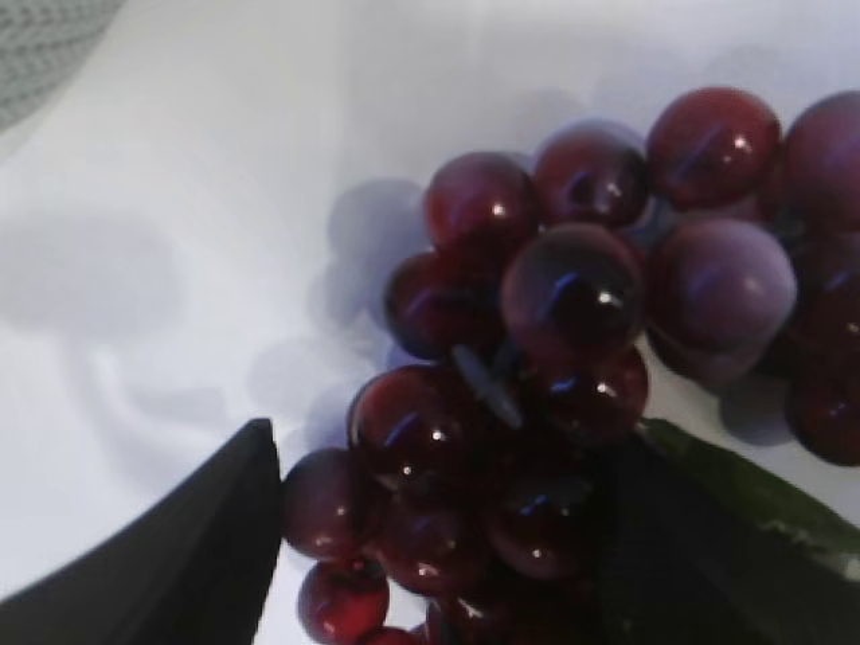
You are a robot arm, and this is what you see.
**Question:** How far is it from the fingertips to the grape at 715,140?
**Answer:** Estimated at 2.7 inches.

